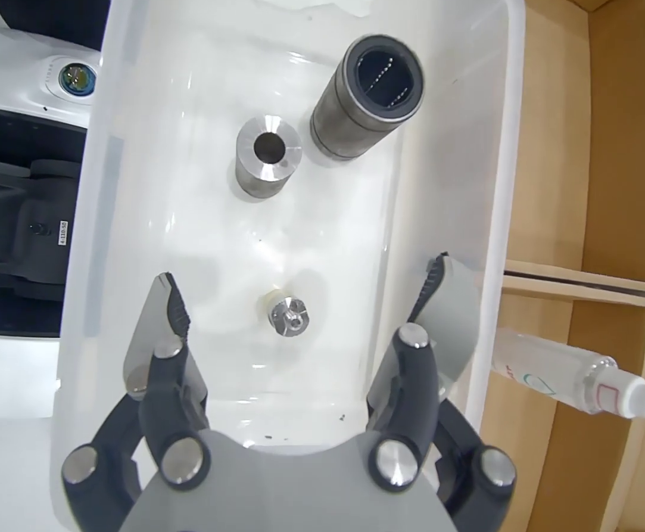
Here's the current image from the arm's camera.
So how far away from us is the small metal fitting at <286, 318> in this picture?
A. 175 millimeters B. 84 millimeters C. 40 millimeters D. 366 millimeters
A.
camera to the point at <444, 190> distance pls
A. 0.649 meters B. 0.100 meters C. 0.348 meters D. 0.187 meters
D.
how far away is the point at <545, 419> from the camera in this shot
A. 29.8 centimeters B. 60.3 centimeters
A.
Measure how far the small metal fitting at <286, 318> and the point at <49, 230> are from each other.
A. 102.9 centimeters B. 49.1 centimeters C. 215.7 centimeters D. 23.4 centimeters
B.
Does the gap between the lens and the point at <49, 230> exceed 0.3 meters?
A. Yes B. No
A.
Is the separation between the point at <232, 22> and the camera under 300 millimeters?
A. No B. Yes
B.
